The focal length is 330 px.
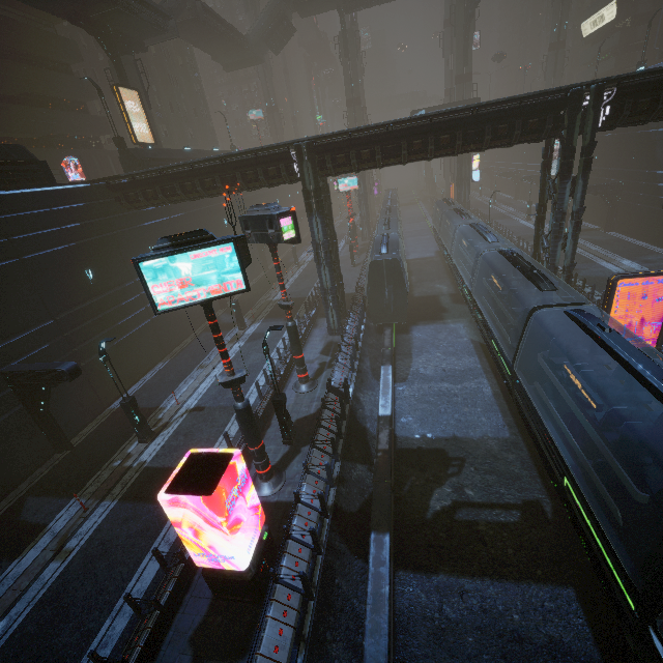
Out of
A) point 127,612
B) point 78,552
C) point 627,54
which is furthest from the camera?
point 627,54

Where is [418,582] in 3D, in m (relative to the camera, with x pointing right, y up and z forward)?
(2.65, -7.71, 10.17)

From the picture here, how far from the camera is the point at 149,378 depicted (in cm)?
2211

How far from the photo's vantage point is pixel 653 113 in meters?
15.0

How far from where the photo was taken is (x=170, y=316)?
999 inches

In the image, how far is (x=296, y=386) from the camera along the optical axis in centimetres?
1831

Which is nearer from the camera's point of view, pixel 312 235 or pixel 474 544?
pixel 474 544

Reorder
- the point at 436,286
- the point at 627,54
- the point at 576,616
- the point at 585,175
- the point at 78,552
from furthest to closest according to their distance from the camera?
the point at 627,54 > the point at 436,286 > the point at 585,175 > the point at 78,552 > the point at 576,616

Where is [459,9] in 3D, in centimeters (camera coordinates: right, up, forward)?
(1666, 4188, 4316)

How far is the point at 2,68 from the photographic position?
2488 centimetres

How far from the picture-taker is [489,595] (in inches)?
378

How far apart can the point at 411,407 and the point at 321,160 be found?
14097 millimetres

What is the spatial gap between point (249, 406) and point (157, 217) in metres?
20.1

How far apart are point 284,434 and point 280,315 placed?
15.4 m

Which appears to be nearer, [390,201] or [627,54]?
[390,201]

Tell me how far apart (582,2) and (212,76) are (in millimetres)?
79178

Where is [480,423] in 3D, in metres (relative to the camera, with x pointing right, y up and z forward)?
(6.96, -4.29, 15.52)

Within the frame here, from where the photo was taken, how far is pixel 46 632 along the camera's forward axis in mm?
9570

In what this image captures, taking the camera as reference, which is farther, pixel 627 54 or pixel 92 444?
pixel 627 54

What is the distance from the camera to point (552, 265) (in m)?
18.9

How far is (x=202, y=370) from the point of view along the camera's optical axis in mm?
22047

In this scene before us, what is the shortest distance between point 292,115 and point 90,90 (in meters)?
53.2

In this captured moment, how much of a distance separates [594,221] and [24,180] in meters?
50.8
